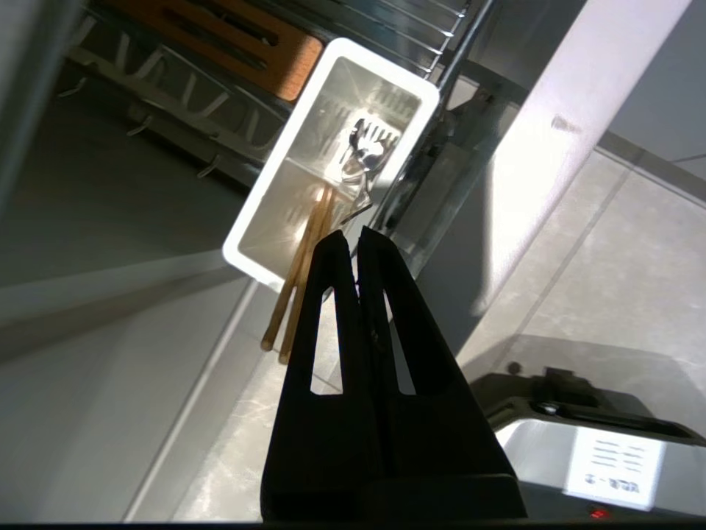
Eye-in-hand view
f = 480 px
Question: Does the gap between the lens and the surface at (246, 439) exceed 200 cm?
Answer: no

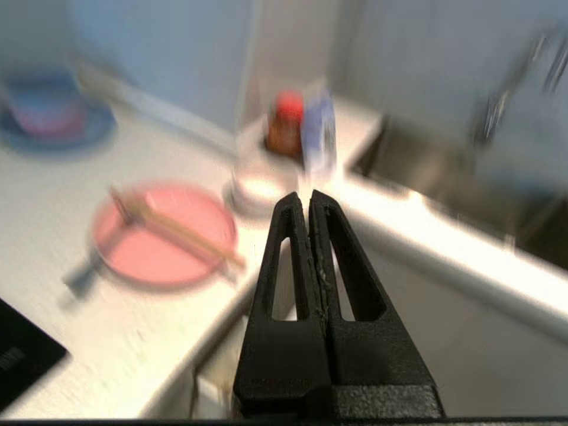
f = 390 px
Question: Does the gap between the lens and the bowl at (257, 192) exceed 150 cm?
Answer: no

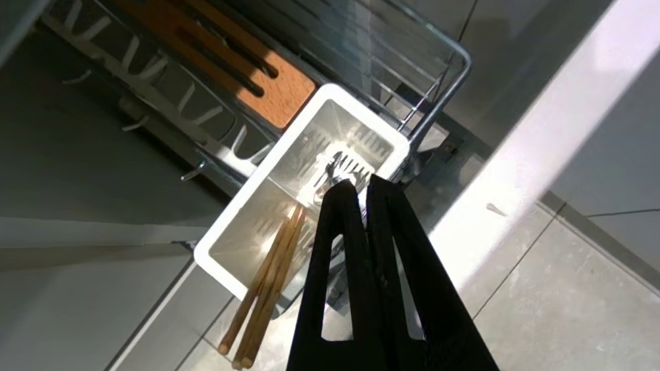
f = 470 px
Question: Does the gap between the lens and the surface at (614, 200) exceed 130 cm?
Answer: no

